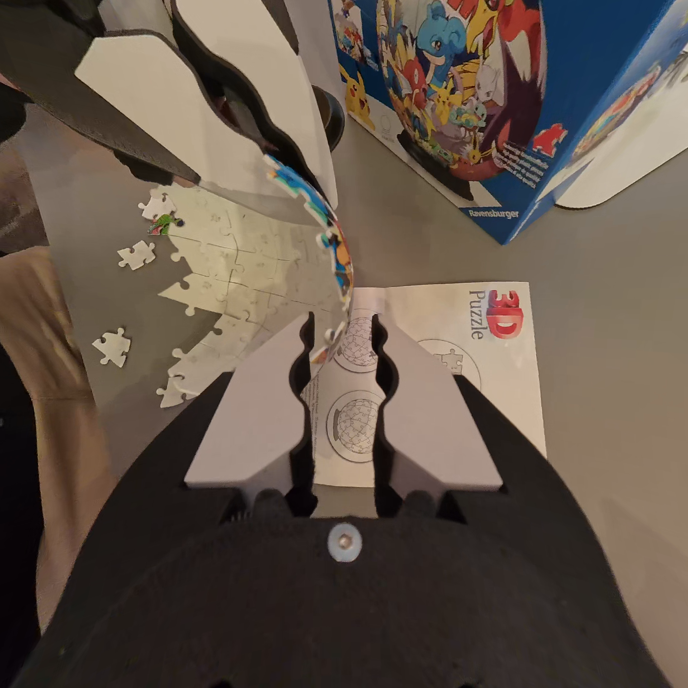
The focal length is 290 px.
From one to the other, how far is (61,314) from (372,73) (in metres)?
0.376

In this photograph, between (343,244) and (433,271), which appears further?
(433,271)

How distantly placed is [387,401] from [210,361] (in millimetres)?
153

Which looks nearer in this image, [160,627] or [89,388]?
[160,627]

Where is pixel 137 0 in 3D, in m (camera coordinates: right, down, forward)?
(-0.071, -0.119, 0.100)

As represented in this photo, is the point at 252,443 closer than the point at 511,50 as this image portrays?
Yes

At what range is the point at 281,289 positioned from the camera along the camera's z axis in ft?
0.603

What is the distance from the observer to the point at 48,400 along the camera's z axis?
0.272m

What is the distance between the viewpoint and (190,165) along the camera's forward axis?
0.107 meters

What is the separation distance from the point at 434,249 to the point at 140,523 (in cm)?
23.6

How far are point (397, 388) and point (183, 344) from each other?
0.753 ft

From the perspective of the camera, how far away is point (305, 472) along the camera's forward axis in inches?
2.98

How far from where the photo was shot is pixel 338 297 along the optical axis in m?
0.122

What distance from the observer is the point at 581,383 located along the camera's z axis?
0.641ft

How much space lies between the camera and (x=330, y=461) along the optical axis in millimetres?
214

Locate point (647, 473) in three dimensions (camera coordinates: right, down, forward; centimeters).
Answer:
(18.9, 8.1, 17.9)

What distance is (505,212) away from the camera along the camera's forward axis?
0.196 meters
